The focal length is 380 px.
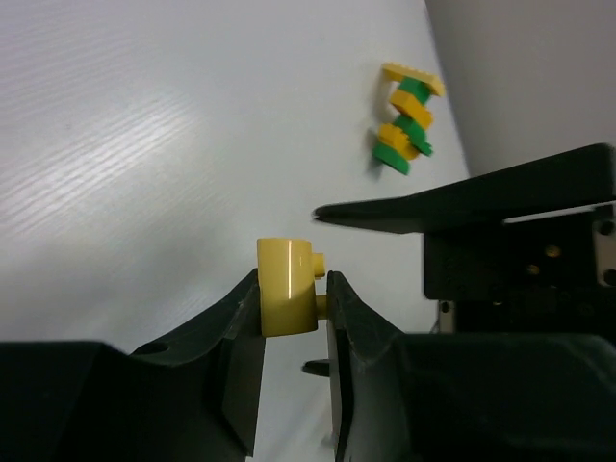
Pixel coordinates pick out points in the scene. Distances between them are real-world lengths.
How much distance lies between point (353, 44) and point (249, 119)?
20.1 centimetres

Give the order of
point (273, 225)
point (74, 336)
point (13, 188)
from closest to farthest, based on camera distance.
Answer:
1. point (13, 188)
2. point (74, 336)
3. point (273, 225)

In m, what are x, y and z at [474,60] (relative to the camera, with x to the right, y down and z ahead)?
(0.304, -0.326, 0.689)

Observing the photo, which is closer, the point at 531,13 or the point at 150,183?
the point at 150,183

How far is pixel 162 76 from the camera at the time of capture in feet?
0.964

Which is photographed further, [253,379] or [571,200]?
[571,200]

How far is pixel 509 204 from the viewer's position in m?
0.151

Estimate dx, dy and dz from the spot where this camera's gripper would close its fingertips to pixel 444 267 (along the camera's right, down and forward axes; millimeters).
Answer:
(78, 0, 53)

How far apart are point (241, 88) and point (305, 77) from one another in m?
0.091

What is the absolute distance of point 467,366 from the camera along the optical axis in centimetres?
3.2

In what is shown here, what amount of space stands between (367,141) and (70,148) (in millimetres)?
341

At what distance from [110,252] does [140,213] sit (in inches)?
1.43

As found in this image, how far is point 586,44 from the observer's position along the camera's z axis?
586 millimetres

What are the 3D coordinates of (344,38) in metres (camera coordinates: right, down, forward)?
(0.040, -0.238, 0.451)

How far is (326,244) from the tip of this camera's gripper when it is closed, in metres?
0.290

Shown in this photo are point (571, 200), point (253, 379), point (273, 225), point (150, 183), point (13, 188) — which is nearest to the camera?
point (253, 379)

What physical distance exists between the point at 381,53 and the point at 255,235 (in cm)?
32.3

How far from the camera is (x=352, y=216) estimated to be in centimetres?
16.5

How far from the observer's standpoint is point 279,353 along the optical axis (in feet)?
1.279

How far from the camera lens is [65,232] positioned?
25.0cm

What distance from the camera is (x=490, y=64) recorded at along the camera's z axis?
0.681m

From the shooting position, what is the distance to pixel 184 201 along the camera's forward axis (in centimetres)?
31.1

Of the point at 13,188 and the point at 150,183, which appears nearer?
the point at 13,188

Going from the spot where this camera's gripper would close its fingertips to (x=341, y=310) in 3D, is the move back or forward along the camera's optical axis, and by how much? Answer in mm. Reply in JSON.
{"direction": "back", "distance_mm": 50}

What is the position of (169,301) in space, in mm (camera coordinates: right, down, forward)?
(-114, 53, 304)

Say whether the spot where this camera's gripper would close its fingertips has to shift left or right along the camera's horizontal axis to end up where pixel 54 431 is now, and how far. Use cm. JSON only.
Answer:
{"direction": "left", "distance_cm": 1.7}

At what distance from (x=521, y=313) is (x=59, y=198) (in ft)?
0.918
